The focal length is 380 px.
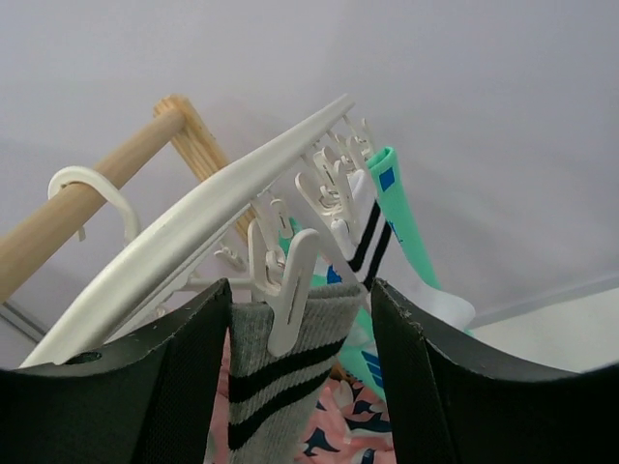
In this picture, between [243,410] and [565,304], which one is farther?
[565,304]

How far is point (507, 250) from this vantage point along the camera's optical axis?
2.049 ft

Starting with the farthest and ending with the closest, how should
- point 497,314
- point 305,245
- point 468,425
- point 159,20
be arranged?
point 497,314
point 159,20
point 305,245
point 468,425

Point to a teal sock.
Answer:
(401, 208)

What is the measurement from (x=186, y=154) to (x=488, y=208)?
1.465ft

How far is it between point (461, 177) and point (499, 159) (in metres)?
0.06

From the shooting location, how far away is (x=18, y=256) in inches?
8.89

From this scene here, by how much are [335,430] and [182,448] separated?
1.609ft

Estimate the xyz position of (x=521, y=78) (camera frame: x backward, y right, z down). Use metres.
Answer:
(-0.473, 0.268, -0.198)

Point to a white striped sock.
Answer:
[370,242]

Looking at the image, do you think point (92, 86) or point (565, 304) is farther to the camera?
point (565, 304)

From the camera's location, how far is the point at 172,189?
59.7cm

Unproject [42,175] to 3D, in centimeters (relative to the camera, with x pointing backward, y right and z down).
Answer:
(-58.6, -41.8, -9.4)

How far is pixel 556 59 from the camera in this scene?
0.46 m

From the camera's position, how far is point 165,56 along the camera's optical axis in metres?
0.48

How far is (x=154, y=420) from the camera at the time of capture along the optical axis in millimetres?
72

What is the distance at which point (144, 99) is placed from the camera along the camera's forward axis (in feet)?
1.67

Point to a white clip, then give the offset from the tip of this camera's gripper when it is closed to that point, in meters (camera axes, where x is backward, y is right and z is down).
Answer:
[290, 285], offset (0.007, -0.003, -0.001)

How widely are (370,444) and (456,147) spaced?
0.42m

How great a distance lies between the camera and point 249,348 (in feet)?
0.46
